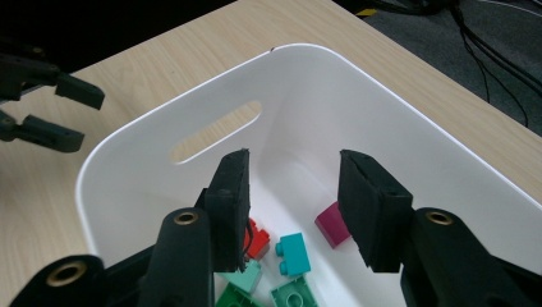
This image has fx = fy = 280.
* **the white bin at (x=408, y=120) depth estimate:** 169 mm
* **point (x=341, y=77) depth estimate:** 194 mm
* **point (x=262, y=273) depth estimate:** 252 mm
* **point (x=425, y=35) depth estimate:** 1397 mm
